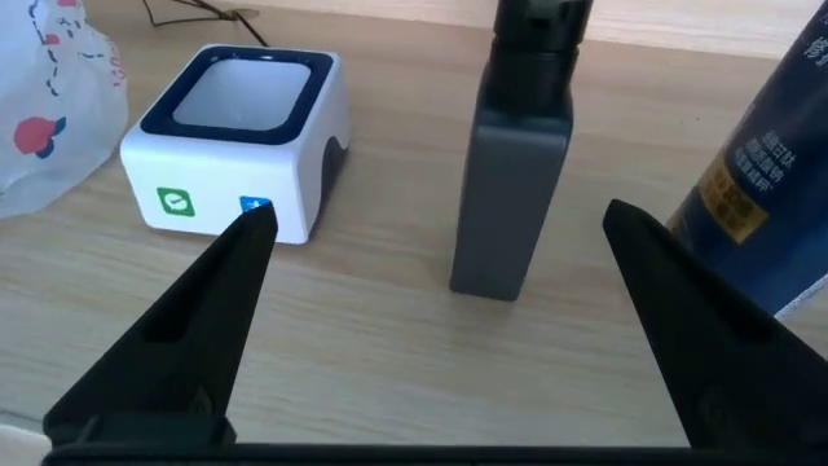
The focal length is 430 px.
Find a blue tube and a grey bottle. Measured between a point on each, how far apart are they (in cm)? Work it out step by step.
Blue tube: at (763, 193), depth ≈ 14.9 cm
Grey bottle: at (518, 167), depth ≈ 15.2 cm
Difference in the image plane ≈ 8.7 cm
Depth difference = 15.2 − 14.9 = 0.3 cm
Distance = √(difference in the image plane² + depth difference²) = √(8.7² + 0.3²) = 8.7 cm
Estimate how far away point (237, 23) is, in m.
0.479
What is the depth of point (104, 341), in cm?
19.2
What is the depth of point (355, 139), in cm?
31.5
